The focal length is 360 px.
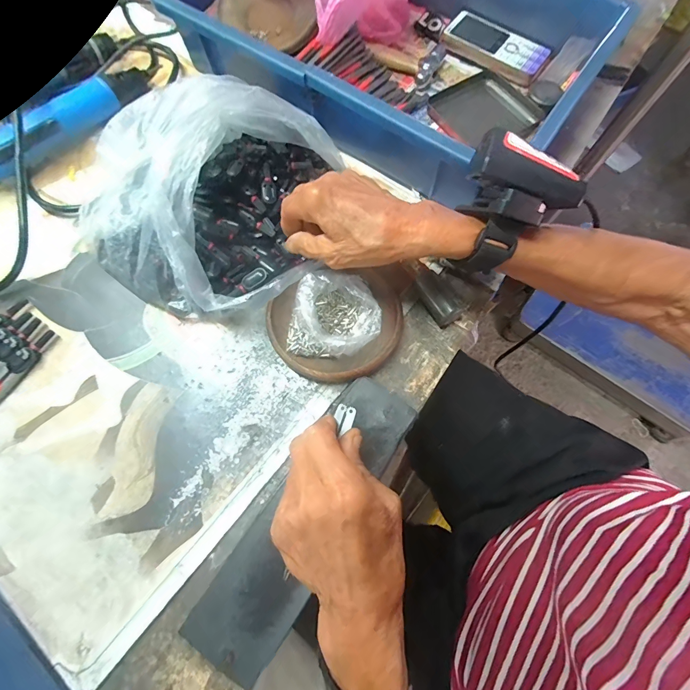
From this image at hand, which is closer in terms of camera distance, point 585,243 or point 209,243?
point 585,243

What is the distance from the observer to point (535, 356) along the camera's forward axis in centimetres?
98.8

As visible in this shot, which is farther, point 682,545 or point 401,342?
point 401,342

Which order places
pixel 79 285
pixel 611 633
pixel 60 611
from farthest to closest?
pixel 79 285 > pixel 60 611 > pixel 611 633

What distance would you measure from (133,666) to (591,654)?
28.6cm

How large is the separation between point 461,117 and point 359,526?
42.9cm

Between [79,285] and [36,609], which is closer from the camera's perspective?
[36,609]

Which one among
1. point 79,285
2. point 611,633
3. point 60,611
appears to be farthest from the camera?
point 79,285

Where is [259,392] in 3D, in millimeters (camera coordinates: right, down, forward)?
(-72, 40, 303)

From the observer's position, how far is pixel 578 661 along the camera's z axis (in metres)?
0.20

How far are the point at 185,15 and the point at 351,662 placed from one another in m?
0.55

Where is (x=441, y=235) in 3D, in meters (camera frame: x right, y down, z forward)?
(0.065, -0.074, 0.240)

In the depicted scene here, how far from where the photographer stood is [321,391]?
0.987 ft

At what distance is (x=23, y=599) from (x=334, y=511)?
0.25 metres

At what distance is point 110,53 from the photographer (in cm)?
42.9

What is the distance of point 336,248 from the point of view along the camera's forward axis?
0.26 m

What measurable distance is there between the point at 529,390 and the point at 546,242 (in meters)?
0.81

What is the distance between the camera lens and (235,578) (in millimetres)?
249

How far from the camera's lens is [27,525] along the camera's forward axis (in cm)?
26.7

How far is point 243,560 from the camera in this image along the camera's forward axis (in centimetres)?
25.3

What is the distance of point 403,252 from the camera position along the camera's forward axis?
0.24 m

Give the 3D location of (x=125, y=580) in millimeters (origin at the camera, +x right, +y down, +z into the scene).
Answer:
(-156, 167, 253)

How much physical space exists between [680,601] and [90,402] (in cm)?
41.9
